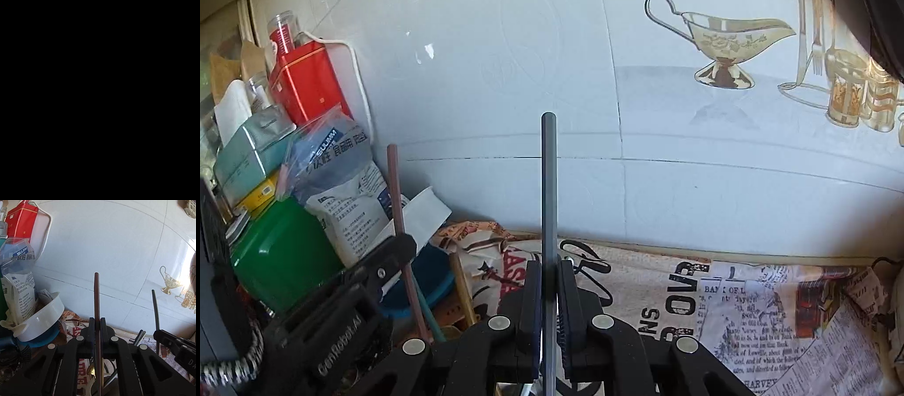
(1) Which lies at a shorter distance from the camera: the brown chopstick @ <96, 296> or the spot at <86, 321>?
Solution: I'd say the brown chopstick @ <96, 296>.
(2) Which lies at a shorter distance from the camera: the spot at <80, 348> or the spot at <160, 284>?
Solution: I'd say the spot at <80, 348>.
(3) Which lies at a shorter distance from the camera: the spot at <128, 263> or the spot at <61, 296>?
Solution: I'd say the spot at <128, 263>.
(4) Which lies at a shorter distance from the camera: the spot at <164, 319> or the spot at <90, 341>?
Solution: I'd say the spot at <90, 341>.
